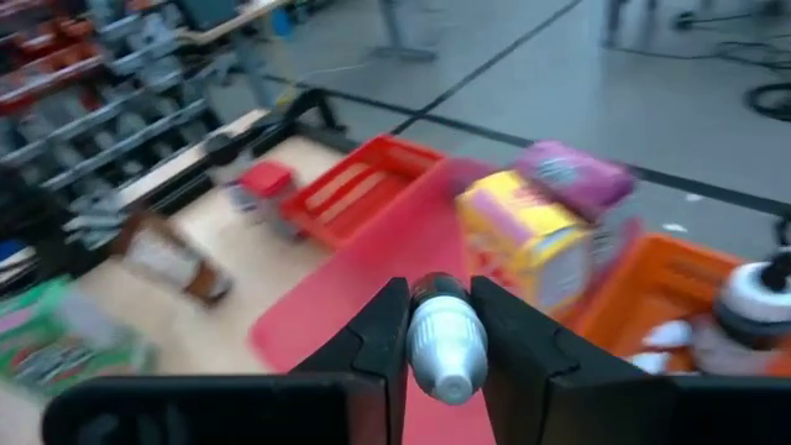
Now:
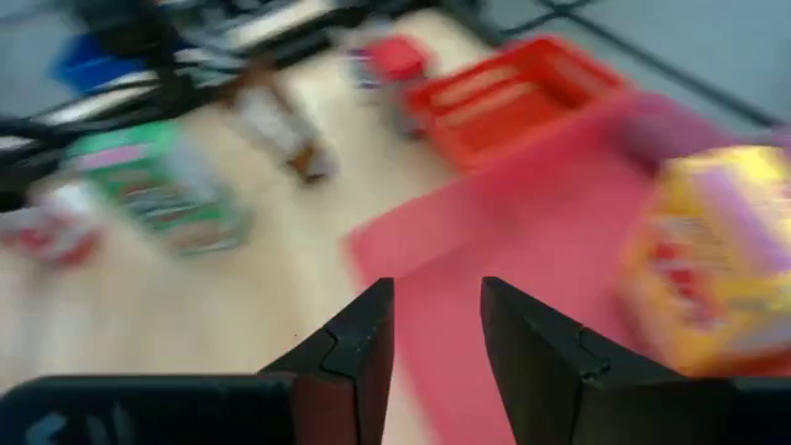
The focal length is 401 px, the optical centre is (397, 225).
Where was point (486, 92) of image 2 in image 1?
[348, 187]
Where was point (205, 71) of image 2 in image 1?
[95, 232]
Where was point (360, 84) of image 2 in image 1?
[243, 208]
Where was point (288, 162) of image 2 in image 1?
[185, 289]
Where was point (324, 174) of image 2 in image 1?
[225, 292]
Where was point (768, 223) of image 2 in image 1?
[510, 215]
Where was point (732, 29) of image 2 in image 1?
[547, 101]
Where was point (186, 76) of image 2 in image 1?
[75, 241]
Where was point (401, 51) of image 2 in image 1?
[269, 173]
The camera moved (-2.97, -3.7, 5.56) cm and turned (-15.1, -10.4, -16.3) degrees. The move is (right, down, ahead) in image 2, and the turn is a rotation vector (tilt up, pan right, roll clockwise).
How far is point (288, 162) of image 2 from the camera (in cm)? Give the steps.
Match in image 1: (185, 289)
Lens distortion: small
Corrected for the turn = (185, 289) rotated by (15.1, 10.4, 16.3) degrees = (274, 135)
Parallax in y = 135 - 162 = -27 px
Pixels from centre = 135 - 225 = -90 px
Depth = (focal length × move down - pixels from centre × move ahead) / parallax = (401 × (-3.7) - (-90) × 5.56) / (-27) = (-1483.7 - (-500.4)) / (-27) = -983.3 / (-27) = 36.4 cm
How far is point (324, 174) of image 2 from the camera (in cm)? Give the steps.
Match in image 1: (225, 292)
Lens distortion: small
Corrected for the turn = (225, 292) rotated by (15.1, 10.4, 16.3) degrees = (308, 148)
Parallax in y = 148 - 174 = -26 px
Pixels from centre = 148 - 225 = -77 px
Depth = (focal length × move down - pixels from centre × move ahead) / parallax = (401 × (-3.7) - (-77) × 5.56) / (-26) = (-1483.7 - (-428.12)) / (-26) = -1055.58 / (-26) = 40.6 cm
